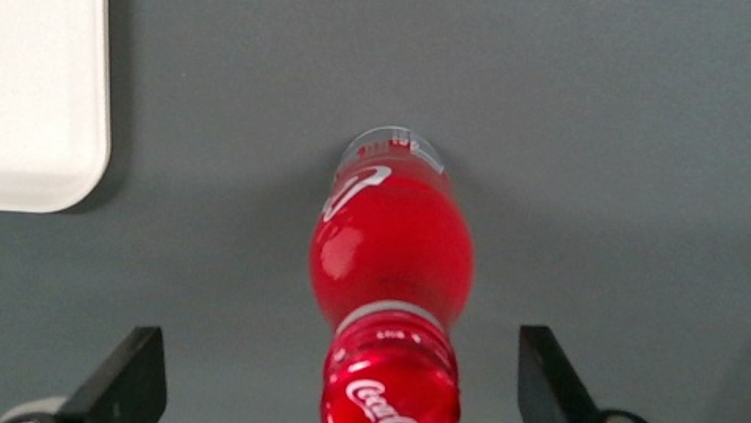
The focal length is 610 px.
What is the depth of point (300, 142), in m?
0.29
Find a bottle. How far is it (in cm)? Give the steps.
Position in the image: (391, 261)
Edge pixels: (318, 300), (465, 300)
Apparent span = 465 - 318 = 147 px
Real span ≈ 4.3 cm
Depth = focal length × real span / apparent span = 610 × 4.3 / 147 = 17.8 cm
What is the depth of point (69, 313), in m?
0.31
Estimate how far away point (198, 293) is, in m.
0.31
